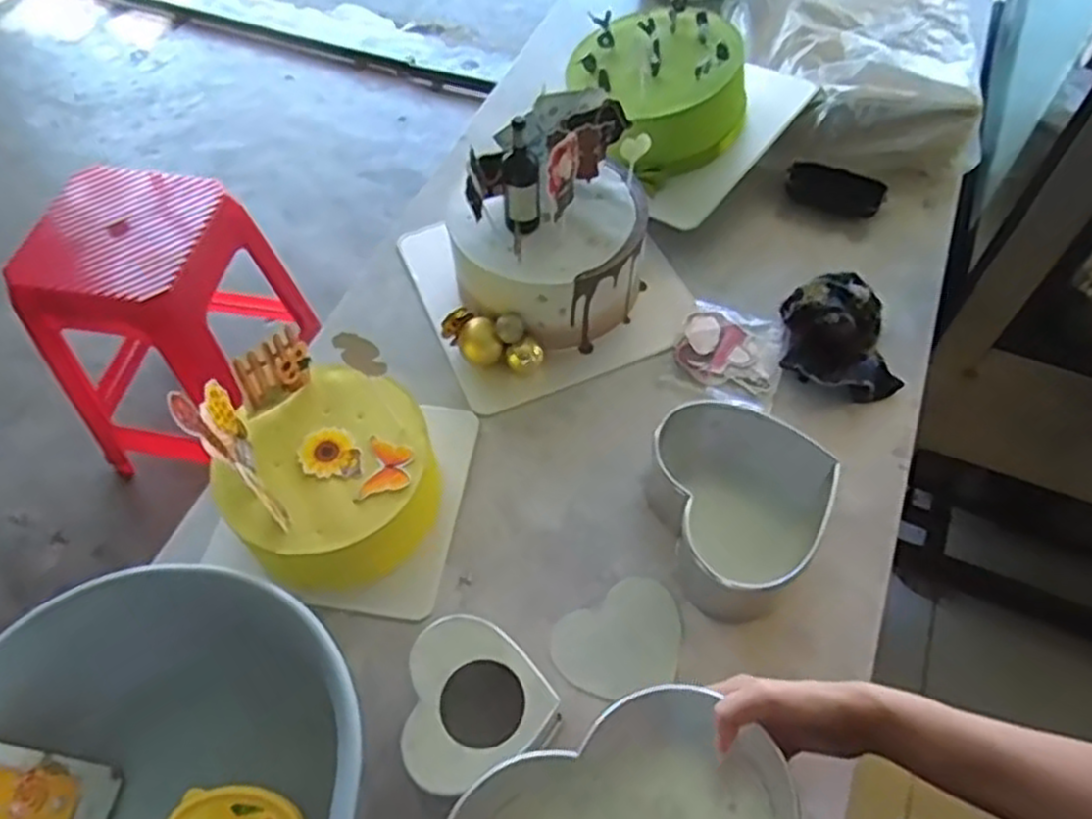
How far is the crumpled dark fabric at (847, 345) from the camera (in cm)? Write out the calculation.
Edge pixels: (855, 272), (855, 401)
Real size ≈ 12.9 cm
Size in the image = 401 − 272 = 129 px
Focal length ≈ 770 px
Depth = focal length × real size ÷ size in the image = 770 × 12.9 ÷ 129 = 77.0 cm
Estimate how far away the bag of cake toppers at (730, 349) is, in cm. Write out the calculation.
Edge pixels: (676, 340), (782, 370)
Real size ≈ 11.1 cm
Size in the image = √((782 − 676)² + (370 − 340)²) = 110 px
Depth = focal length × real size ÷ size in the image = 770 × 11.1 ÷ 110 = 77.7 cm
